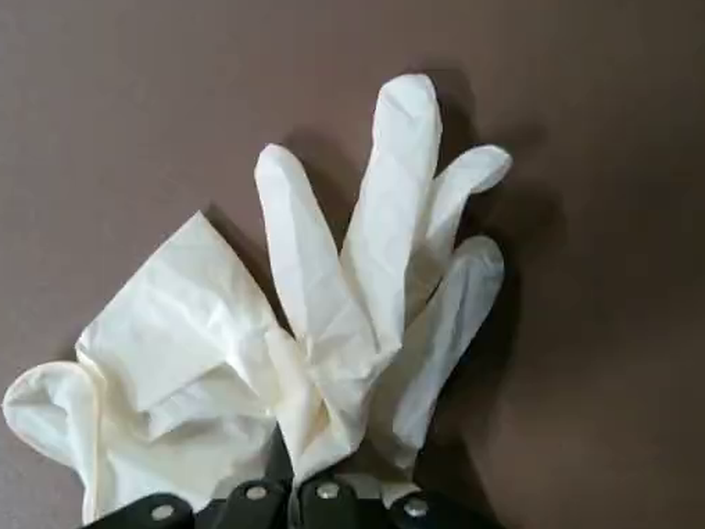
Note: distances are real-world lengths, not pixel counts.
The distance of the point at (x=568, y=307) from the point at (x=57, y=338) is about 14.4 cm.
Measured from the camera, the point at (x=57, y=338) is 14.9 cm away.
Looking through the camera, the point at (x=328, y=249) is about 13.3 cm away.
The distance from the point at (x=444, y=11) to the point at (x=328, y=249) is 7.2 cm.
